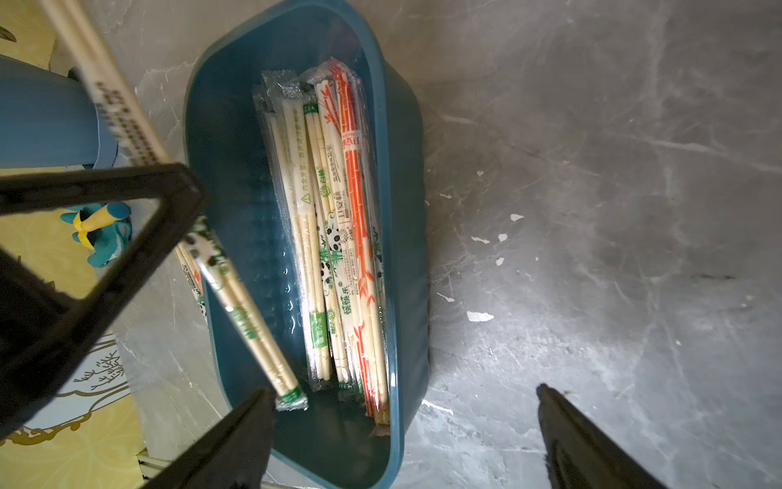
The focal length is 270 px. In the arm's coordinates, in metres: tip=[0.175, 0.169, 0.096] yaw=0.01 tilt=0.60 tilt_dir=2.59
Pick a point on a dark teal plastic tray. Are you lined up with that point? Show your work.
Dark teal plastic tray: pixel (305, 31)
Spot straight below the gripper: (469, 310)
Gap right in the image ≈ -0.078 m
Gap up in the image ≈ 0.146 m
Image right, in the arm's axes = (cos(yaw), sin(yaw)) = (cos(0.01), sin(0.01)) = (1.000, 0.010)
Image up, in the arm's axes = (-sin(yaw), cos(yaw)) = (-0.010, 1.000)
Move = gap right × image right + gap up × image up = -0.078 × (1.000, 0.010) + 0.146 × (-0.010, 1.000) = (-0.079, 0.145) m
Target = tip + move = (0.175, 0.169) + (-0.079, 0.145) = (0.096, 0.314) m
Length of the move = √((-0.079)² + 0.145²) = 0.165 m
Lined up (within 0.02 m)? 0.165 ≥ 0.02, so no
